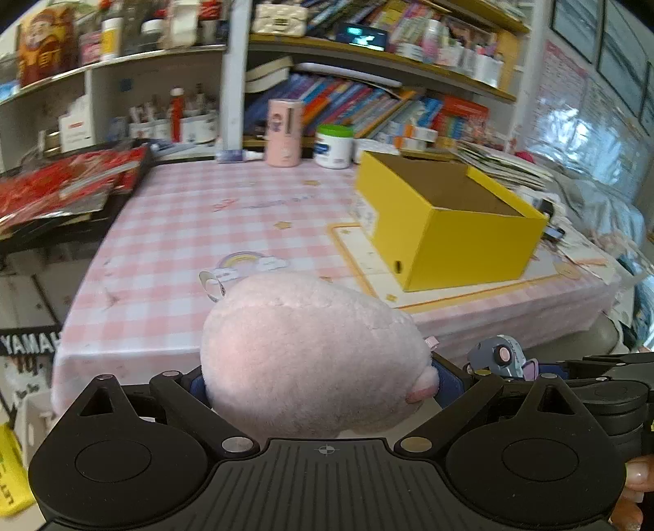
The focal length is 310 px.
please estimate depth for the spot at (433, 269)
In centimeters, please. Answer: 37cm
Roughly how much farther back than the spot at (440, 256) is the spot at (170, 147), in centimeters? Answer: 39cm
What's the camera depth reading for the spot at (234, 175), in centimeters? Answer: 63cm
